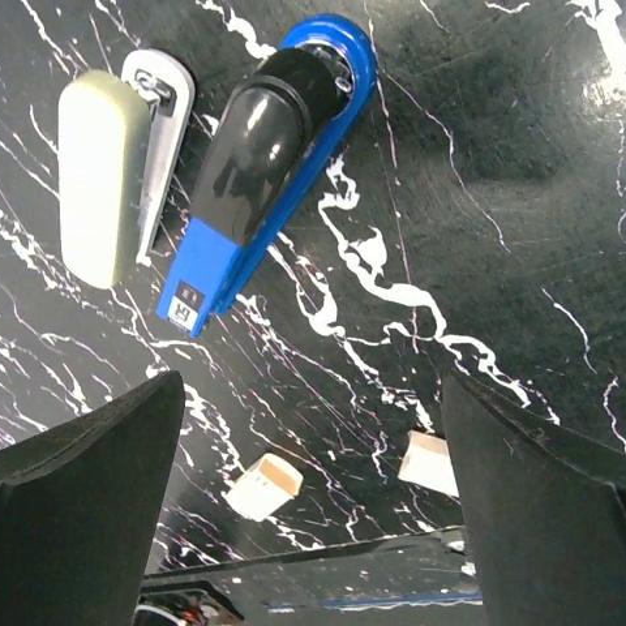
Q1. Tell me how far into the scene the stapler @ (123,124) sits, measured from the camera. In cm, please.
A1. Somewhere near 17.4 cm.

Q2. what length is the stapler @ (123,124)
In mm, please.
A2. It measures roughly 103 mm.

